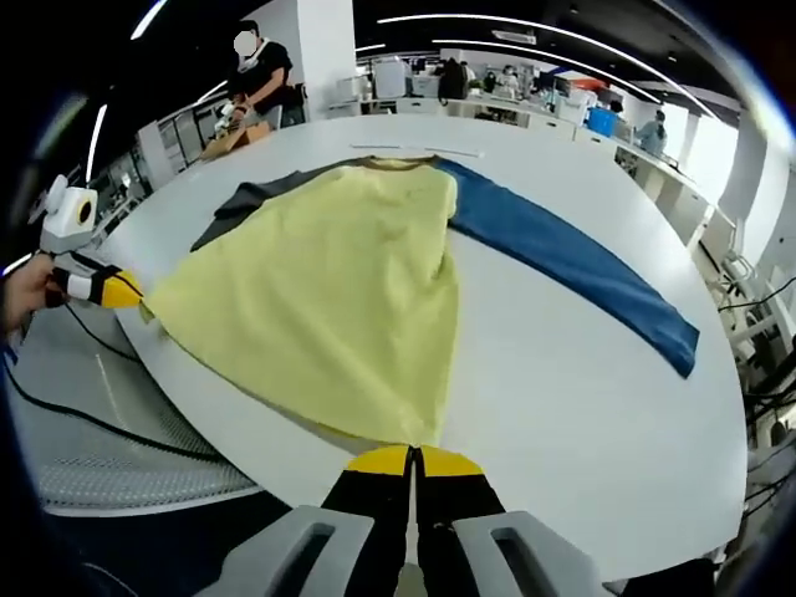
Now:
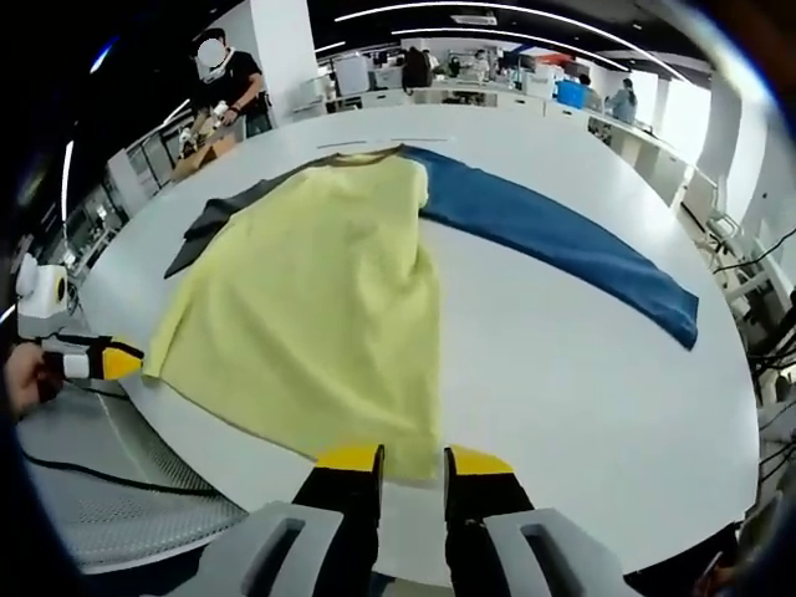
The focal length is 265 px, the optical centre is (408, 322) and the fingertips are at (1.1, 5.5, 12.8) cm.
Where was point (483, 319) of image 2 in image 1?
[497, 327]
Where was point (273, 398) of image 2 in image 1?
[292, 375]
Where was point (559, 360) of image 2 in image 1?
[562, 372]
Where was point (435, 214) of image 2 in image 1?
[461, 226]
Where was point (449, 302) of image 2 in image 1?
[467, 310]
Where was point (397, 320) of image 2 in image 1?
[419, 319]
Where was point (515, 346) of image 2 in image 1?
[524, 355]
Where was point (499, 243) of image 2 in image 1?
[519, 260]
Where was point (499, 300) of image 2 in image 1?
[514, 312]
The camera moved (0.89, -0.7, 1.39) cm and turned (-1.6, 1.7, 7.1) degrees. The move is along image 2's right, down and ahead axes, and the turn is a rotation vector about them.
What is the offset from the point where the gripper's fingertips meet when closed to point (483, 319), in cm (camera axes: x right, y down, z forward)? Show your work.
In image 1: (497, 327)
Lens distortion: small
With the camera's turn undone = (497, 327) rotated by (1.6, -1.7, -7.1) degrees = (488, 309)
Parallax in y = 309 - 319 = -10 px
Pixels from centre = 309 - 322 = -13 px
Depth = (focal length * move down - pixels from centre * move ahead) / parallax = (265 * (-0.7) - (-13) * 1.39) / (-10) = (-185.5 - (-18.07)) / (-10) = -167.43 / (-10) = 16.7 cm
Right of the camera = (x - centre x) * depth / focal length = (483 - 408) * 16.7 / 265 = 4.7 cm
Down from the camera = (y - centre y) * depth / focal length = (319 - 322) * 16.7 / 265 = -0.2 cm
Offset = (right, down, depth) - fingertips = (4.7, -0.2, 16.7) - (1.1, 5.5, 12.8) = (3.6, -5.7, 3.9) cm
Between the fingers? no
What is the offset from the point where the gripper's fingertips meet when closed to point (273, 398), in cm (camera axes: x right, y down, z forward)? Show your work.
In image 1: (292, 375)
Lens distortion: too large to triangulate
Estimated depth: about 14.6 cm
Right of the camera: about -8.5 cm
Down from the camera: about 4.8 cm
Offset = (right, down, depth) - fingertips = (-8.5, 4.8, 14.6) - (1.1, 5.5, 12.8) = (-9.6, -0.7, 1.8) cm
Between the fingers? no
